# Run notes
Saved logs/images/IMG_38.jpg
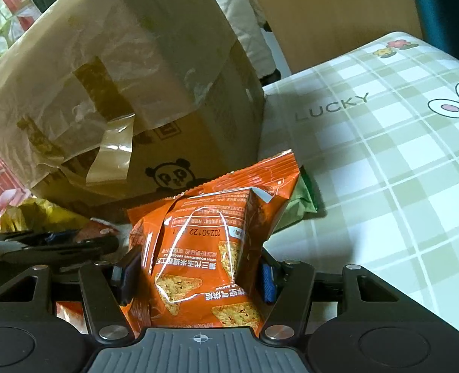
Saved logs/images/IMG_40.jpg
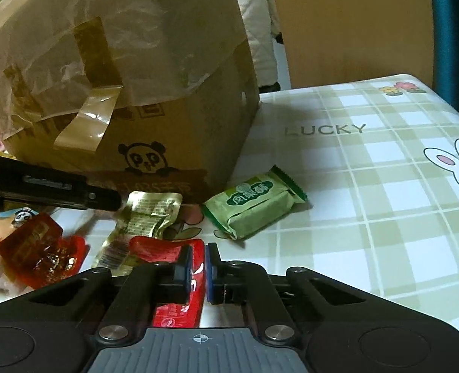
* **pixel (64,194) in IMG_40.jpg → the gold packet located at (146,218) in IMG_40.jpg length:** 0.072 m.
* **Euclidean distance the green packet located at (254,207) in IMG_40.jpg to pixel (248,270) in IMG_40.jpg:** 0.108 m.
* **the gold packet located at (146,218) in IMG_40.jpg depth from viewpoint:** 0.223 m.
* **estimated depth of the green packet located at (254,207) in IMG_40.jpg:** 0.200 m.
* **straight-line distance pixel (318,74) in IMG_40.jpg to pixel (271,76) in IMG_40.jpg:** 0.268 m.
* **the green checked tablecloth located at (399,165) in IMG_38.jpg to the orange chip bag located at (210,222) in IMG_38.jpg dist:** 0.168 m.
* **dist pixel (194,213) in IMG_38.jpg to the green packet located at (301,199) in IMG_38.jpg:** 0.114 m.
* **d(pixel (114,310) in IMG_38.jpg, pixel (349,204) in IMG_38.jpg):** 0.178 m.
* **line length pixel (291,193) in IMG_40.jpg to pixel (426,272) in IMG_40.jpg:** 0.115 m.
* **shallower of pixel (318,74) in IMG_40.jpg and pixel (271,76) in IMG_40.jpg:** Pixel (318,74) in IMG_40.jpg.
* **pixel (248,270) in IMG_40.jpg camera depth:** 0.094 m.
